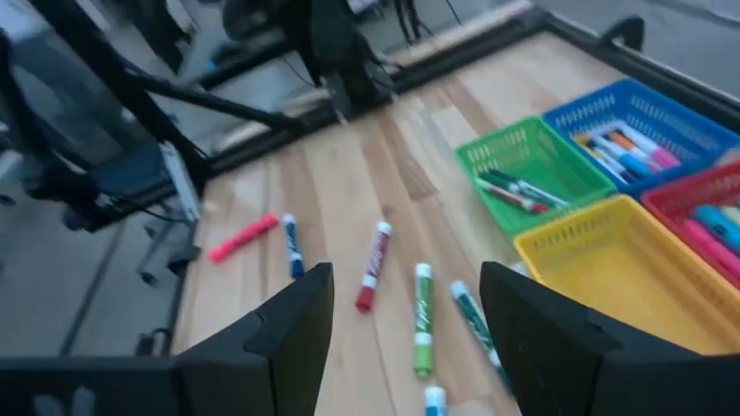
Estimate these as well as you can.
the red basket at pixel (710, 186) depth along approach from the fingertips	8.9 inches
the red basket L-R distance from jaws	11.6 inches right
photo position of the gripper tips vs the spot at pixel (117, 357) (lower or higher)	higher
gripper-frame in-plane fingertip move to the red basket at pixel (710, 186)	11.6 inches right, 1.7 inches down
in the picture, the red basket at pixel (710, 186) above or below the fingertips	above
